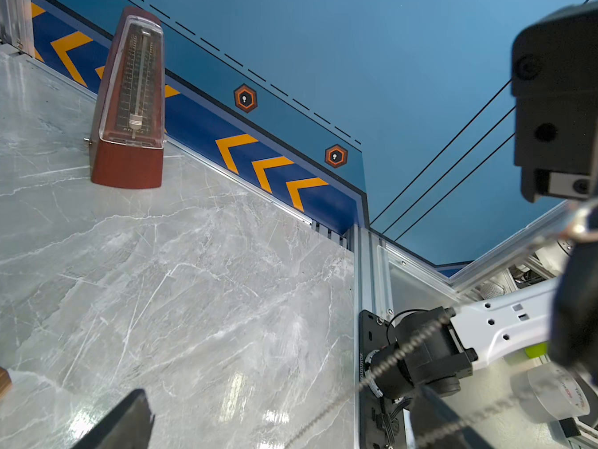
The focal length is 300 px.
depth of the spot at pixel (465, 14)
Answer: 17 in.
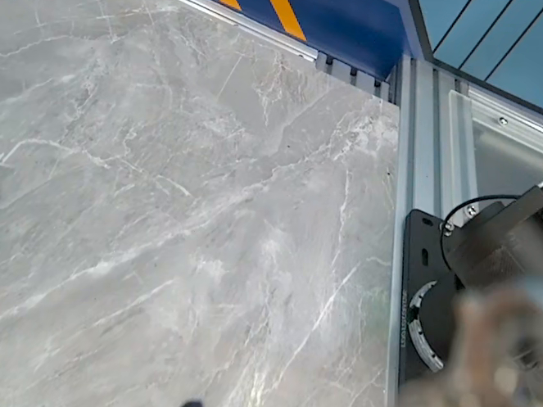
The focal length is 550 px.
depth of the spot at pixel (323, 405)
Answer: 15 in.
